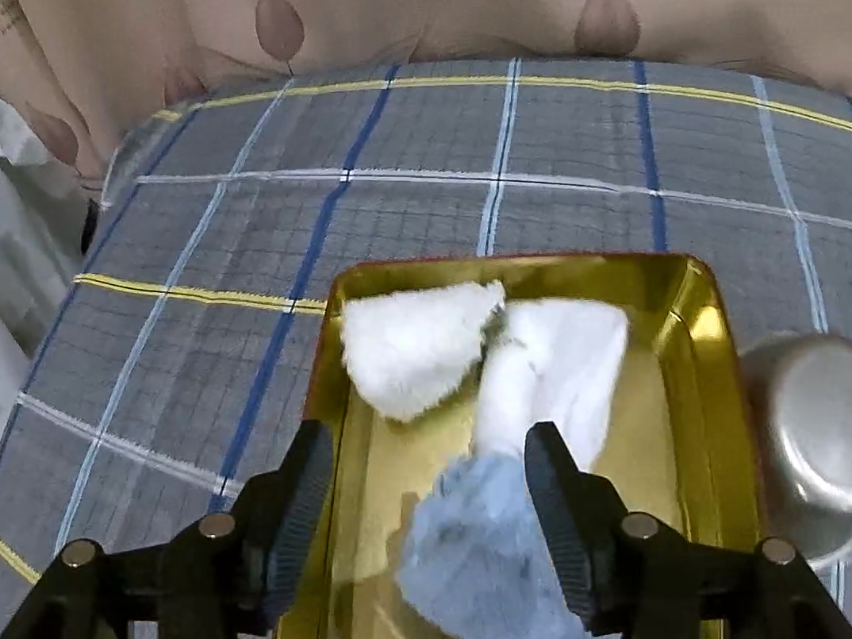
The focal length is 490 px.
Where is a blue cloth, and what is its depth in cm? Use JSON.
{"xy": [483, 561], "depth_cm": 15.6}
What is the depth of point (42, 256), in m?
0.588
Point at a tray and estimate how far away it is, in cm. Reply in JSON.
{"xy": [714, 356], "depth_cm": 18.2}
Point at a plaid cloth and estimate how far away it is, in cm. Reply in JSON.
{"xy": [435, 197], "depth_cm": 30.3}
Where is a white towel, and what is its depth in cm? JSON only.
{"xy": [420, 348], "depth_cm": 18.6}
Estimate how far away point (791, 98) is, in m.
0.298
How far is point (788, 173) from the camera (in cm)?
27.3
